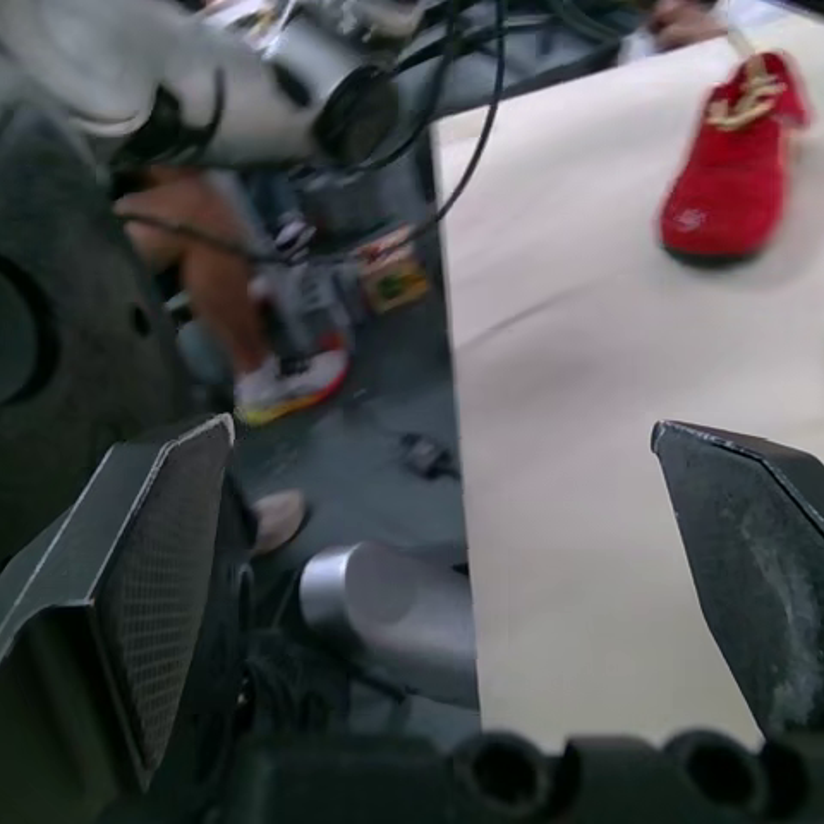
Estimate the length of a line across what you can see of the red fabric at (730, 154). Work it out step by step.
True size ≈ 5.8 cm
Opposite edges: (696, 140), (786, 177)
Size in pixels = sqrt((786 - 696)^2 + (177 - 140)^2) = 97 px
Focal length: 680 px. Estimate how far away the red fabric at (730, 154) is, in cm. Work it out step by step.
Depth = focal length * true size / size in pixels = 680 * 5.8 / 97 = 40.7 cm
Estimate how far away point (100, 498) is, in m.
0.072
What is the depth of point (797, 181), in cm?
43.1
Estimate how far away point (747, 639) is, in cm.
7.9
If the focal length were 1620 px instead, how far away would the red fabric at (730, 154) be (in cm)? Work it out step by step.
Depth = focal length * true size / size in pixels = 1620 * 5.8 / 97 = 96.9 cm
